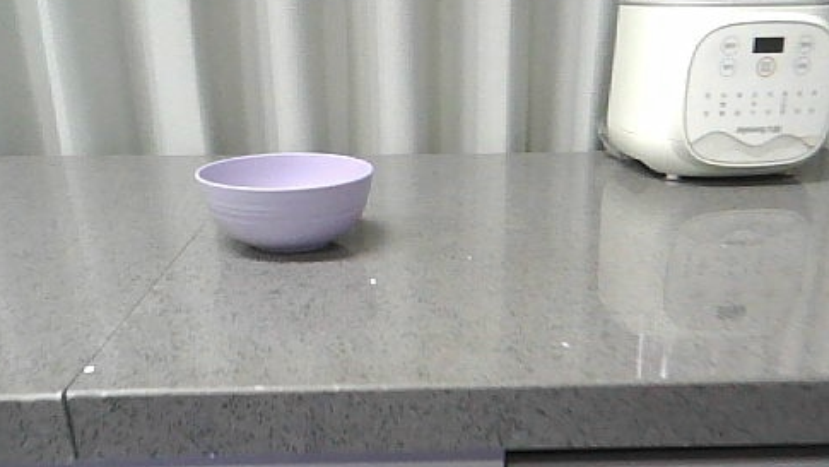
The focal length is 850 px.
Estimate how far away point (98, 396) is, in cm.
43.1
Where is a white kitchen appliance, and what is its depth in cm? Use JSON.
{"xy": [725, 59], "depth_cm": 78.6}
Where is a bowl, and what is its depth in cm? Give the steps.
Pixel: (288, 204)
Edges: (207, 202), (364, 202)
Size in pixels = 364 − 207 = 157 px
Real size ≈ 11.3 cm
Depth = focal length × real size ÷ size in pixels = 850 × 11.3 ÷ 157 = 61.2 cm
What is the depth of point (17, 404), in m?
0.43
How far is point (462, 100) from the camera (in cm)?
102.5
